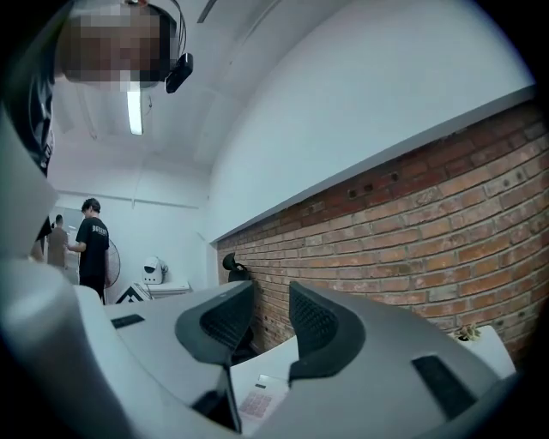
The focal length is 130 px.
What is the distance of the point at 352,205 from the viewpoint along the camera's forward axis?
1.889 feet

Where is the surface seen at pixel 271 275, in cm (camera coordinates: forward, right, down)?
(101.2, -3.1, 46.0)

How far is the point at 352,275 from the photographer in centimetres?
53.6

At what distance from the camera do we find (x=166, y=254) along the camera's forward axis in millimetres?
1897

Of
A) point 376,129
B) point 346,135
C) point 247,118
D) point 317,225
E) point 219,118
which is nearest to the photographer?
point 376,129

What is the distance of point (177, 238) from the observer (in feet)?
6.886

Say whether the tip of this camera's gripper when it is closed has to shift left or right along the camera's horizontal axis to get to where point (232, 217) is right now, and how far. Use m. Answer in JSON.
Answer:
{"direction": "left", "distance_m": 0.486}

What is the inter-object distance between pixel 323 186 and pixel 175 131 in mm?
2885

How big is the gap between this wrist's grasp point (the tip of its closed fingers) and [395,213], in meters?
0.598

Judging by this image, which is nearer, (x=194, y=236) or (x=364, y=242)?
(x=364, y=242)

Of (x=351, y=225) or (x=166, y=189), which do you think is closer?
(x=351, y=225)

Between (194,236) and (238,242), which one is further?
(194,236)

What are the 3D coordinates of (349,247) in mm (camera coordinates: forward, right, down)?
(568, 358, 134)

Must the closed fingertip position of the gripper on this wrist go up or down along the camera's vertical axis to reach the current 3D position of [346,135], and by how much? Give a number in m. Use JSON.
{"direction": "up", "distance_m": 0.432}

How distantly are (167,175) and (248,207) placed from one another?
2458 mm

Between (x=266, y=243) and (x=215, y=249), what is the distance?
1.760m

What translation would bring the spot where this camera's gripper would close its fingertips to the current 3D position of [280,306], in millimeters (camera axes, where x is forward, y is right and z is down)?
(785, 44, 619)

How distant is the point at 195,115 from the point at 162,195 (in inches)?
64.38

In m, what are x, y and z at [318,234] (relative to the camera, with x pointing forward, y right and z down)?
(0.716, 0.248, 0.085)

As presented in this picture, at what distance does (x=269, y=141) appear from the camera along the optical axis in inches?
38.23

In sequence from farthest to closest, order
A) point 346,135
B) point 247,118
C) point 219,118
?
point 219,118
point 247,118
point 346,135

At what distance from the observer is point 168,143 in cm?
202.8

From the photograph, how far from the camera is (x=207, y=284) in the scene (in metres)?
2.192

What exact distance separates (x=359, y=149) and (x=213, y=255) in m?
2.691

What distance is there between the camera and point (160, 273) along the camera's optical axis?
5.181 ft

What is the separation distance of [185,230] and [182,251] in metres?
0.423

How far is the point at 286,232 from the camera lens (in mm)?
931
